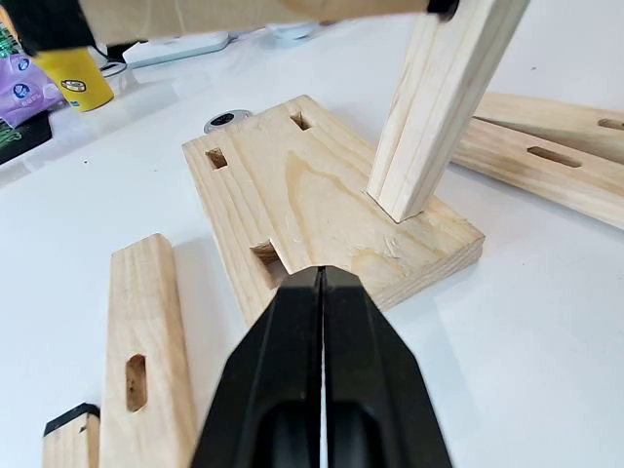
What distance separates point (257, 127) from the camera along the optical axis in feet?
0.871

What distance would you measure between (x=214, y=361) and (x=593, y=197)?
0.228m

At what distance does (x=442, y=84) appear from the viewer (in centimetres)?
11.3

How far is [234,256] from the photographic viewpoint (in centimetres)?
17.5

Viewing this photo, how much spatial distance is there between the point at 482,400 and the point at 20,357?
266 mm

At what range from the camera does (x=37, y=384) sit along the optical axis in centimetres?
17.0

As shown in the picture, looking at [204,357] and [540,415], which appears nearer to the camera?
[540,415]

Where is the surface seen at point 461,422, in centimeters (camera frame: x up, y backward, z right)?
(-7.0, -12.4, 6.0)

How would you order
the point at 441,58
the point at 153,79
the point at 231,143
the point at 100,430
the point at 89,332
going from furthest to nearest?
the point at 153,79, the point at 231,143, the point at 89,332, the point at 100,430, the point at 441,58

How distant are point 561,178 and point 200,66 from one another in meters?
0.558

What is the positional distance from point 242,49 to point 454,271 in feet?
1.849

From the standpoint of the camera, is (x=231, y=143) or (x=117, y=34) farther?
(x=231, y=143)

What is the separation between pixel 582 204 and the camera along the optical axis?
0.561ft

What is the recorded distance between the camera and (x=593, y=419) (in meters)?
0.116

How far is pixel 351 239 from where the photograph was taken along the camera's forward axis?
0.165m

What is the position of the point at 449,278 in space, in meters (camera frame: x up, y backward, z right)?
(-0.013, -0.166, 0.074)

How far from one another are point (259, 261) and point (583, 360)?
0.164m

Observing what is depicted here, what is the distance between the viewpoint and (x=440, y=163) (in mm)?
140

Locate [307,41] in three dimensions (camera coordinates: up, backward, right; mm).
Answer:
(346, -479, -18)

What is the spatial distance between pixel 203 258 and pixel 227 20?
0.523ft

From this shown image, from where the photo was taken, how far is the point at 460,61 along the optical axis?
0.104 m

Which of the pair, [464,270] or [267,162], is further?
[267,162]

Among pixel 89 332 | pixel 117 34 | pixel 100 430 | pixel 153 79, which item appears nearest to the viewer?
pixel 117 34
